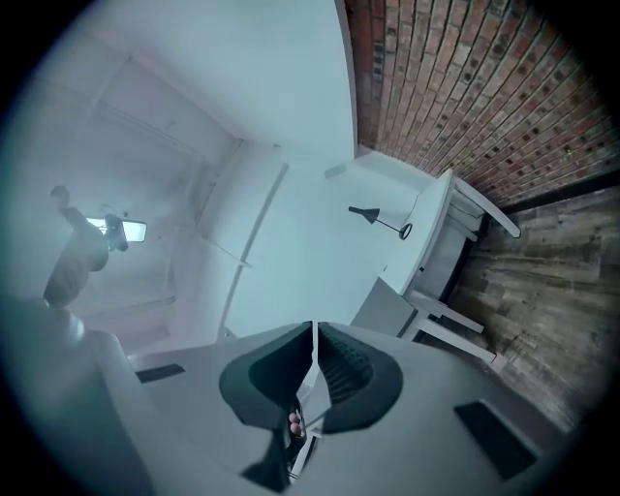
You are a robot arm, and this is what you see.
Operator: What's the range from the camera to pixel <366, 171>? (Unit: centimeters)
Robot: 111.1
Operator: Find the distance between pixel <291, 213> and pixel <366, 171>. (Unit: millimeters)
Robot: 781
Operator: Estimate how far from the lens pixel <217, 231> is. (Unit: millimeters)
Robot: 1559
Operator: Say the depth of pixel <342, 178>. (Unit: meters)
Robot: 1.265
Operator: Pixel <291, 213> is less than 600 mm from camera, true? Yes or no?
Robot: no
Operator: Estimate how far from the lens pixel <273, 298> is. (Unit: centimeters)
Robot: 141.0
